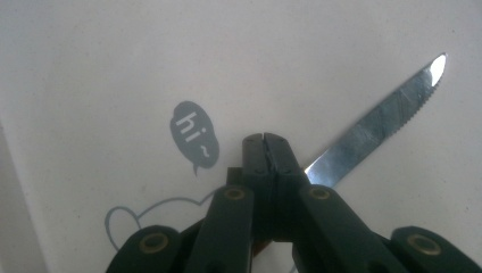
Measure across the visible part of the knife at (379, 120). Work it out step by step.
Actual size ≈ 1.5 cm
Edge pixels: (371, 111), (391, 134)
Size in the image = sqrt((391 - 371)^2 + (134 - 111)^2) = 30 px
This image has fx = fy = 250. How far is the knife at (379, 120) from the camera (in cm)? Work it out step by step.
Depth = focal length * actual size / size in the image = 250 * 1.5 / 30 = 12.5 cm
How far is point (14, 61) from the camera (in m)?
0.117
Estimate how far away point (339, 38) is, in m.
0.126
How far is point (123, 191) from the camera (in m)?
0.112
